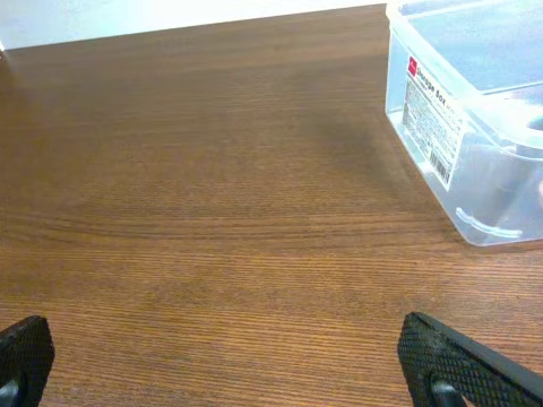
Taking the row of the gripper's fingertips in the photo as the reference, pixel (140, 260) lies above it.
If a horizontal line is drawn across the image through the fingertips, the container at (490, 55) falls above it.
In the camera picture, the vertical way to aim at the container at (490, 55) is up.
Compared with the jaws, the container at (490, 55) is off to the right.
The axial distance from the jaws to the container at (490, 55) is 26.4cm.
